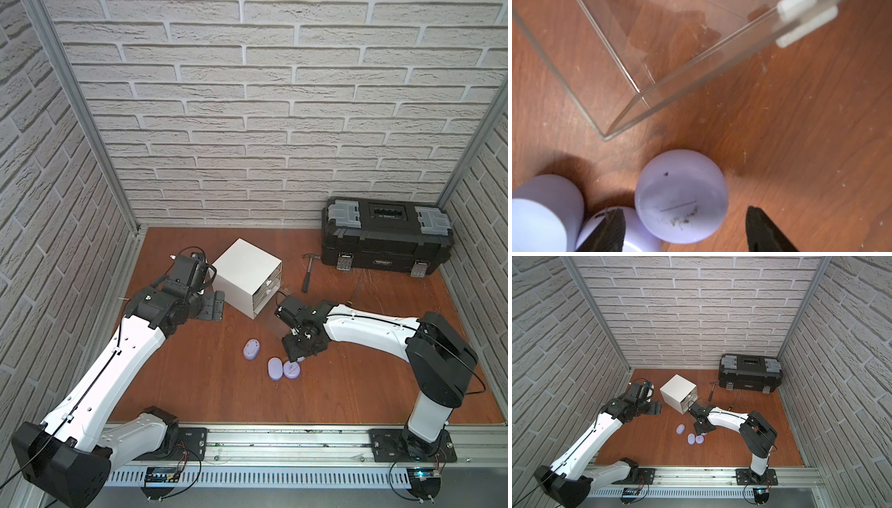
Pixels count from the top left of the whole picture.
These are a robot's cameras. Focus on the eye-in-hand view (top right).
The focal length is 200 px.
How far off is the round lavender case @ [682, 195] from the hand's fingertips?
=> 1.3 centimeters
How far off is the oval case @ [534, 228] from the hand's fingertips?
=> 7.8 centimeters
